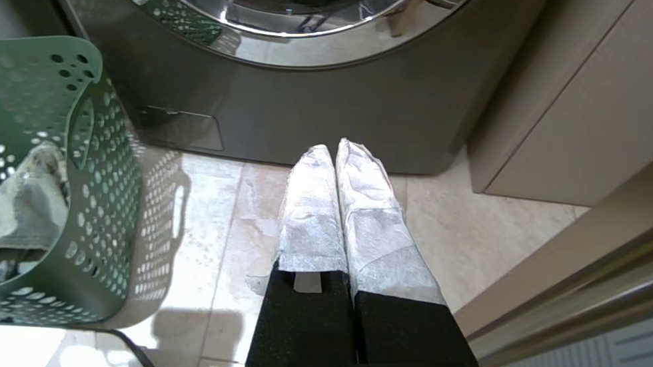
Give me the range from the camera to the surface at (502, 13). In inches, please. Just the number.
21.6
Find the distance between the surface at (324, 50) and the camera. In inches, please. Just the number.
23.3
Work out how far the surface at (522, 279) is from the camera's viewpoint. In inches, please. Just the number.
16.8
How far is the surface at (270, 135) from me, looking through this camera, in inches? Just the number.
31.0
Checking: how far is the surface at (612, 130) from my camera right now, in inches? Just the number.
26.8
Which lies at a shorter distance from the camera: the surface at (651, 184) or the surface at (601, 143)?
surface at (651, 184)
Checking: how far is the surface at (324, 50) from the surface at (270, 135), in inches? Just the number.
9.4
